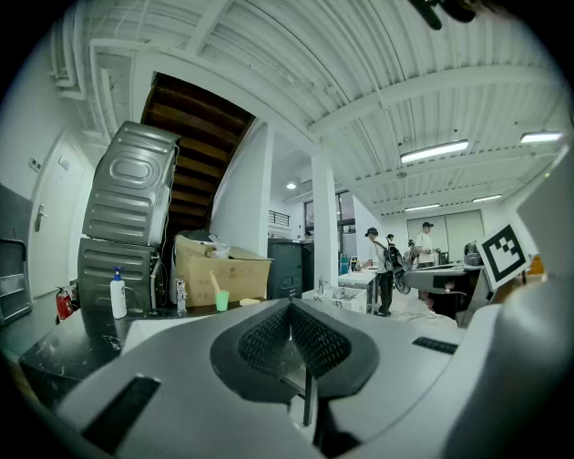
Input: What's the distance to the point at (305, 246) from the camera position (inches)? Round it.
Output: ~77 inches
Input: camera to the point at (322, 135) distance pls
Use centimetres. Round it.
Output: ~167 centimetres
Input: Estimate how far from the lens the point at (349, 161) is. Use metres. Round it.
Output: ~2.36 metres
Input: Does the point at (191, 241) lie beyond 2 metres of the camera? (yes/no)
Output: no
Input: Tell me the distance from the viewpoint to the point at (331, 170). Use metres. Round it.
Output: ~1.88 metres
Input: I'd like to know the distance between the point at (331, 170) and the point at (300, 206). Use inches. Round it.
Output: ~193 inches
